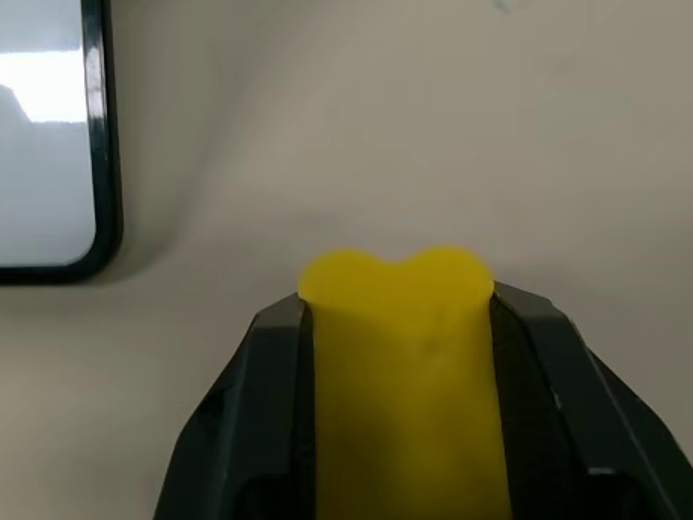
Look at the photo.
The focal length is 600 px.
pixel (564, 460) distance from viewpoint = 6.4 cm
yellow eraser (x, y) = (399, 394)
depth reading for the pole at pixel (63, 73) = Can't see any pole
distance camera to pixel (240, 177) = 13.0 cm
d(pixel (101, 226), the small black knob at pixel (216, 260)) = Not in frame
